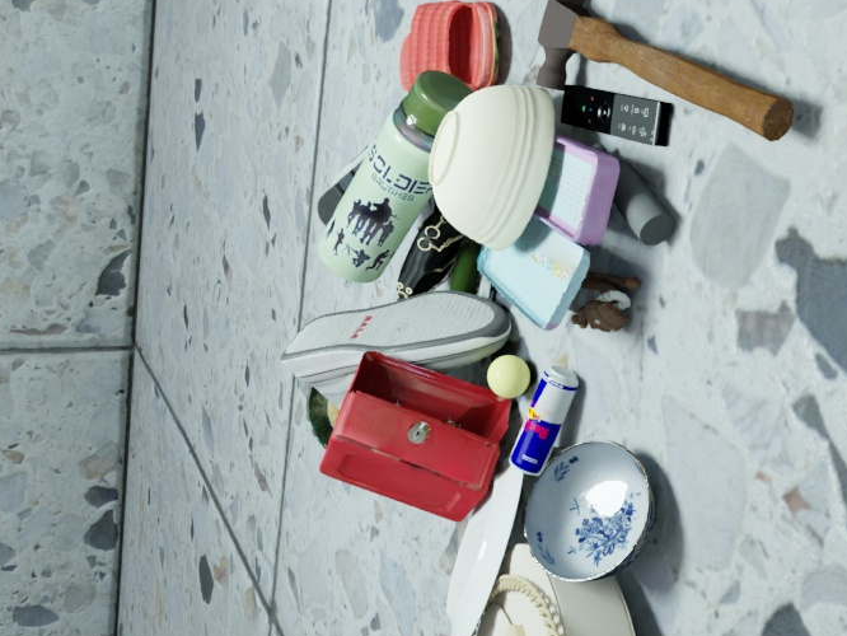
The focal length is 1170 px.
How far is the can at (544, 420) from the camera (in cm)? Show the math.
Edges: (565, 367), (524, 474)
Real span across the view ≈ 10.0 cm
Apparent span = √((565 - 524)² + (474 - 367)²) = 115 px
Depth = focal length × real span / apparent span = 1170 × 10.0 / 115 = 101.7 cm
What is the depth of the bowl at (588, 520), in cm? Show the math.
Edges: (589, 441), (588, 581)
Real span across the view ≈ 11.0 cm
Apparent span = √((589 - 588)² + (581 - 441)²) = 140 px
Depth = focal length × real span / apparent span = 1170 × 11.0 / 140 = 91.9 cm
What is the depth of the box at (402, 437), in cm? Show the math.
Edges: (339, 407), (497, 465)
Real span across the view ≈ 16.1 cm
Apparent span = √((497 - 339)² + (465 - 407)²) = 168 px
Depth = focal length × real span / apparent span = 1170 × 16.1 / 168 = 112.1 cm
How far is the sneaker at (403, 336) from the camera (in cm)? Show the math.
Edges: (290, 372), (503, 307)
Real span across the view ≈ 22.7 cm
Apparent span = √((503 - 290)² + (372 - 307)²) = 223 px
Depth = focal length × real span / apparent span = 1170 × 22.7 / 223 = 119.1 cm
